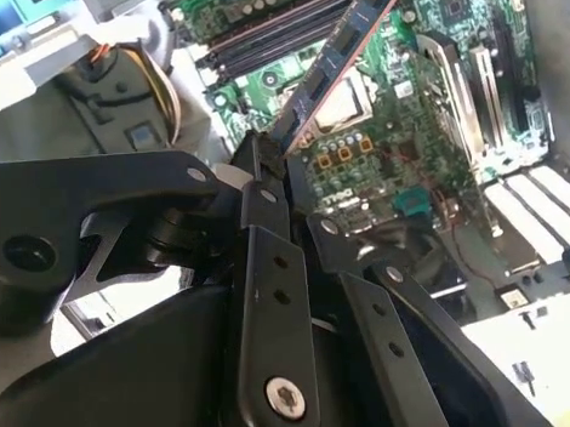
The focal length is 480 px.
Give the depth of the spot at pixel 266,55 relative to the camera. 35.9 cm
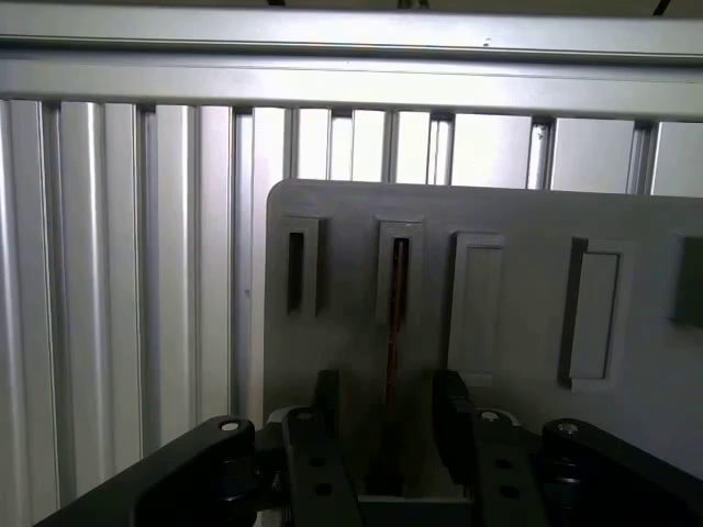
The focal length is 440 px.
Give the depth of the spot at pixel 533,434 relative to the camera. 11.1 cm
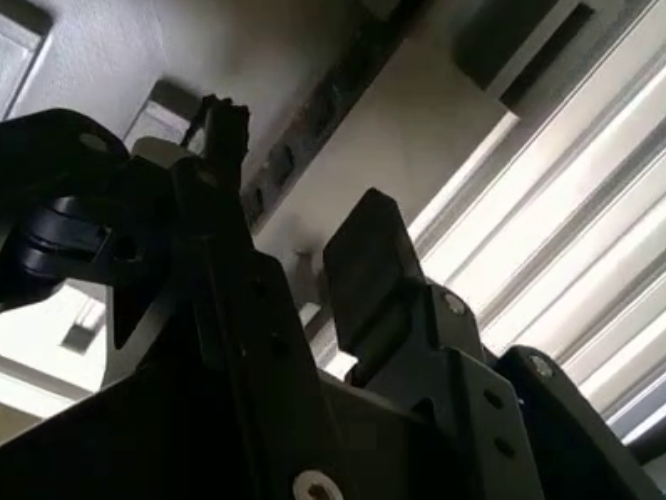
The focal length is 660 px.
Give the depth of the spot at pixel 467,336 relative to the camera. 11.4 cm
